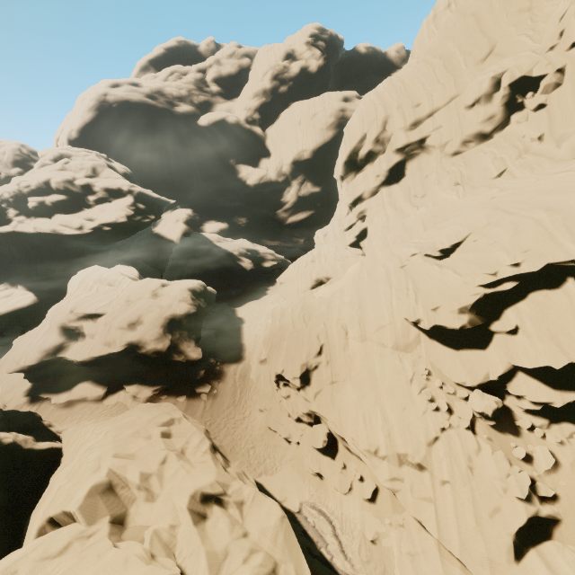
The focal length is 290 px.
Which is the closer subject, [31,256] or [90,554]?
[90,554]

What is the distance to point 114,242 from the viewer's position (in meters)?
42.8

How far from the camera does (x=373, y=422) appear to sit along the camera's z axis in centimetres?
1473

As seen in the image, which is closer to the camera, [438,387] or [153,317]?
[438,387]

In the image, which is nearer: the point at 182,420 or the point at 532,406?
the point at 532,406

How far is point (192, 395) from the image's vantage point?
73.3ft

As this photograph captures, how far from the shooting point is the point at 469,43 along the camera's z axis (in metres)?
26.4

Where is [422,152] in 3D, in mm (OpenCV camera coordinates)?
(13161, -13161, 27984)

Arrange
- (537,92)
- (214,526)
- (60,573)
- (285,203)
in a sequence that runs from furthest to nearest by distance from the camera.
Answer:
1. (285,203)
2. (537,92)
3. (214,526)
4. (60,573)

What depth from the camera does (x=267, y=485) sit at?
15758 millimetres

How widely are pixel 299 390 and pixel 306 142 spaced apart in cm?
6906

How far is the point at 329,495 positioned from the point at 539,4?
38261 mm

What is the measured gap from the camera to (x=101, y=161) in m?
46.5

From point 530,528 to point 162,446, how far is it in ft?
49.6

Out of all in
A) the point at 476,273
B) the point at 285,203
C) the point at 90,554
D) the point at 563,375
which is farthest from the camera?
the point at 285,203

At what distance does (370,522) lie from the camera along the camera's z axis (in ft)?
45.1

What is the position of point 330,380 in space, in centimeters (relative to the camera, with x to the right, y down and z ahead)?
(272, 593, 1833)

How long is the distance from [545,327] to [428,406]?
244 inches

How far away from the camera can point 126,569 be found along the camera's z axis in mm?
7508

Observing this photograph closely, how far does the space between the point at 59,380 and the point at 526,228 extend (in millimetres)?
33245

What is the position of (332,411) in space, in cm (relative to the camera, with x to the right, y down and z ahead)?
(263, 715, 1664)

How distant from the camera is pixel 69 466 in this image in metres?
10.8

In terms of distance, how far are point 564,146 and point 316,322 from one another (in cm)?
1900
